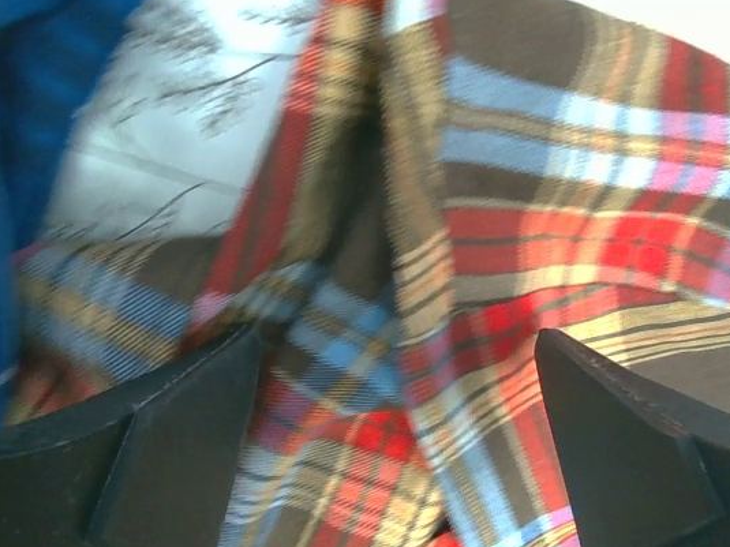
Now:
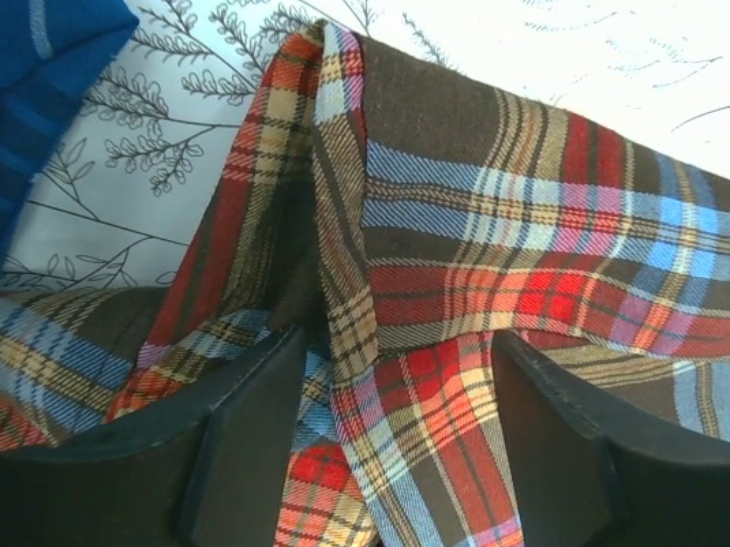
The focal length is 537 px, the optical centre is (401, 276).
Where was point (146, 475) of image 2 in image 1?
on the gripper
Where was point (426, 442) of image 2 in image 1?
[500, 409]
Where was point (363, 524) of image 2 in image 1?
[429, 499]
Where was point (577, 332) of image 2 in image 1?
[669, 286]
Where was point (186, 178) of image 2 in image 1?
[245, 114]
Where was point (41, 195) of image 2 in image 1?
[88, 137]
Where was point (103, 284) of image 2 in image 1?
[154, 236]
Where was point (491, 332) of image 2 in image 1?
[573, 286]
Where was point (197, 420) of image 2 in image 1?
on the gripper
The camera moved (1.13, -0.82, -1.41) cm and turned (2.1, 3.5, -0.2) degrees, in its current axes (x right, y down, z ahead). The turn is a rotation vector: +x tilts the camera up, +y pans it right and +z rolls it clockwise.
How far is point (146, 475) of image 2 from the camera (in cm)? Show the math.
Match in image 1: it moves with the camera, so can't triangulate
Depth ≈ 6.0 cm
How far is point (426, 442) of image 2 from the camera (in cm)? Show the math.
Match in image 1: (500, 409)
Lens distortion: small
With the camera's turn undone = (500, 409) rotated by (-2.1, -3.5, 0.2) degrees = (467, 429)
Shift in x = 467 - 426 = 41 px
Pixels from centre = 467 - 401 = 66 px
Depth = (focal length · move right - pixels from centre · move ahead) / shift = (537 · 1.13 - 66 · (-1.41)) / 41 = (606.81 - (-93.06)) / 41 = 699.87 / 41 = 17.1 cm
